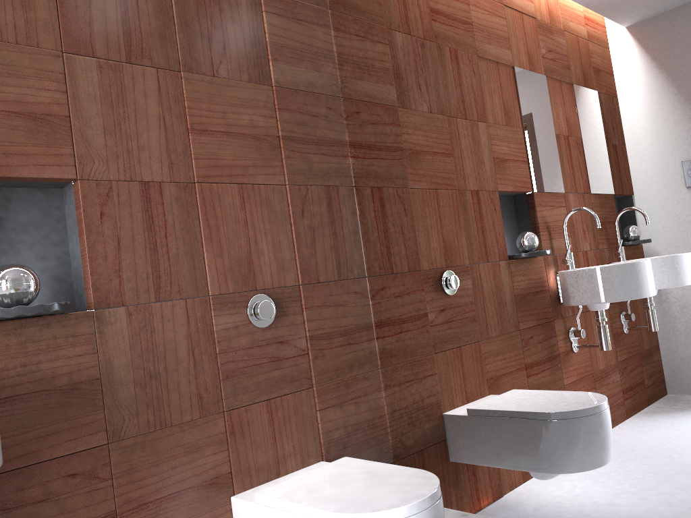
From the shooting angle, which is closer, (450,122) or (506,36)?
(506,36)

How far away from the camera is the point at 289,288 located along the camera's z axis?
1833mm

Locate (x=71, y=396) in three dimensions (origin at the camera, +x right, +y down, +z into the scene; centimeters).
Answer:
(-63, 31, 137)

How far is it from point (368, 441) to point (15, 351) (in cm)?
110

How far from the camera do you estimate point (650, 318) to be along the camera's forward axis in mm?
1397

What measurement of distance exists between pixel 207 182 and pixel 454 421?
103cm

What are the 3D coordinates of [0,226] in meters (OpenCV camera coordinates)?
(-0.82, -0.08, 1.42)

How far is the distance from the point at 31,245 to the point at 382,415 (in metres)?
1.19

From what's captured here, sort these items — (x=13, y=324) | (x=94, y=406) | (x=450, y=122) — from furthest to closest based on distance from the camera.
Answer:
(x=450, y=122) > (x=94, y=406) > (x=13, y=324)

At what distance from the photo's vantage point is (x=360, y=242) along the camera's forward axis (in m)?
2.06

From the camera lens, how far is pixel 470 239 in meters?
1.75

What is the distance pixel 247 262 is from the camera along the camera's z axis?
68.7 inches

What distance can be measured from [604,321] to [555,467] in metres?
0.43

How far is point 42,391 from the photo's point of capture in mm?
1331

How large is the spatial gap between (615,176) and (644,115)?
149 millimetres

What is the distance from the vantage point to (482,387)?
1.75 metres

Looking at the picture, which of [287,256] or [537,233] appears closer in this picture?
[537,233]

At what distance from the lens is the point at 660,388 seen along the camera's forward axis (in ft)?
4.57

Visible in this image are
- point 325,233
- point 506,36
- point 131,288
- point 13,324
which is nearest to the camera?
point 13,324

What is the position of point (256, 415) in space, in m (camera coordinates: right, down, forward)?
(-0.25, 0.44, 1.69)

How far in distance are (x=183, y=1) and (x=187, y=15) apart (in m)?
0.04

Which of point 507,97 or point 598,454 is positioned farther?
point 507,97

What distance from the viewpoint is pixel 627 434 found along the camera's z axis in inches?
57.2
